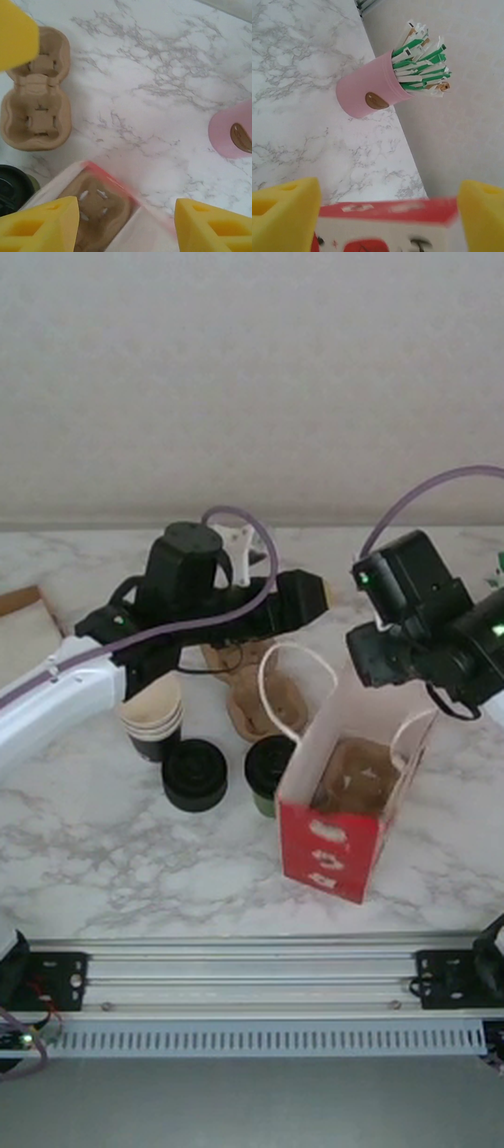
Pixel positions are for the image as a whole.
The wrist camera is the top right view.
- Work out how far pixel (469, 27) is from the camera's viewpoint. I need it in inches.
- about 20.8 inches
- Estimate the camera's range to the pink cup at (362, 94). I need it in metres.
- about 0.422 metres
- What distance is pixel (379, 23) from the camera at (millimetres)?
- about 676 millimetres
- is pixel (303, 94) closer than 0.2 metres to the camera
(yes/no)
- no
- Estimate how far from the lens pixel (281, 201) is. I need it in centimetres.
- about 7.1 centimetres
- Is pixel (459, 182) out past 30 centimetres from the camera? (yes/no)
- yes
